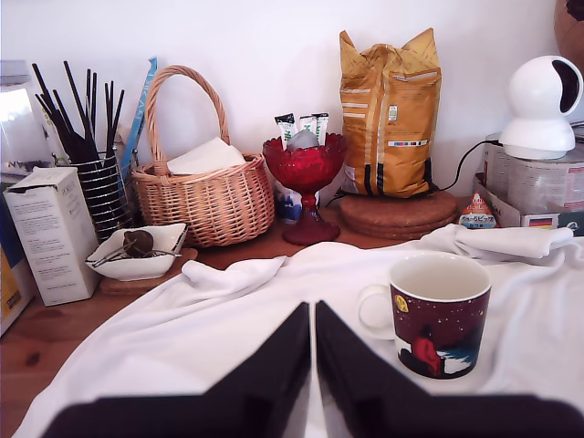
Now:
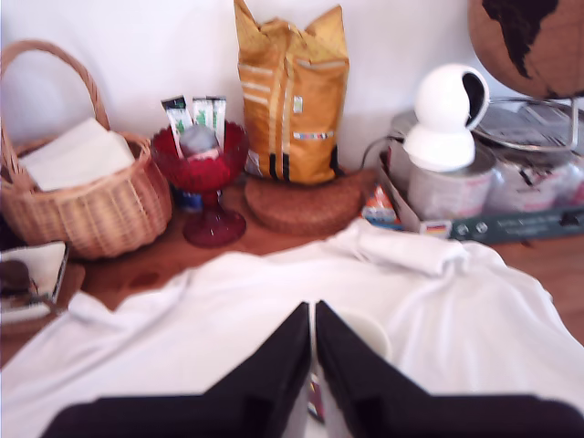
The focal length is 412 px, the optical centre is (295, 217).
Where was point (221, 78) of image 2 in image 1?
[325, 105]
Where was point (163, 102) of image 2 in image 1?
[276, 118]
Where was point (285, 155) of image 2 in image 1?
[379, 165]
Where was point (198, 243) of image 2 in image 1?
[296, 241]
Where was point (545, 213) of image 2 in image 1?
out of view
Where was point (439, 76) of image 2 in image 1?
[529, 65]
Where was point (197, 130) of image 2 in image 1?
[302, 133]
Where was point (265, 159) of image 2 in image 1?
[361, 172]
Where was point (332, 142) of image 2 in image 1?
[426, 152]
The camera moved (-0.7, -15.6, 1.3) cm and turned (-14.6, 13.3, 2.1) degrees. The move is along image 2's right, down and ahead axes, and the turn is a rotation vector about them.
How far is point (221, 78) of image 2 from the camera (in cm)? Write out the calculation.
Match in image 1: (325, 105)
Lens distortion: small
Corrected for the turn = (325, 105) rotated by (14.6, -13.3, -2.1) degrees = (219, -21)
Disparity in y = -21 − 78 = -99 px
Pixels from centre = -21 − 217 = -238 px
Depth = (focal length × move down − pixels from centre × move ahead) ÷ disparity = (412 × (-15.6) − (-238) × 1.3) ÷ (-99) = (-6427.2 − (-309.4)) ÷ (-99) = -6117.8 ÷ (-99) = 61.8 cm
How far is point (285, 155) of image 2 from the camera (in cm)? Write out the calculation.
Match in image 1: (379, 165)
Lens distortion: small
Corrected for the turn = (379, 165) rotated by (14.6, -13.3, -2.1) degrees = (280, 53)
Disparity in y = 53 − 155 = -102 px
Pixels from centre = 53 − 217 = -164 px
Depth = (focal length × move down − pixels from centre × move ahead) ÷ disparity = (412 × (-15.6) − (-164) × 1.3) ÷ (-102) = (-6427.2 − (-213.2)) ÷ (-102) = -6214 ÷ (-102) = 60.9 cm
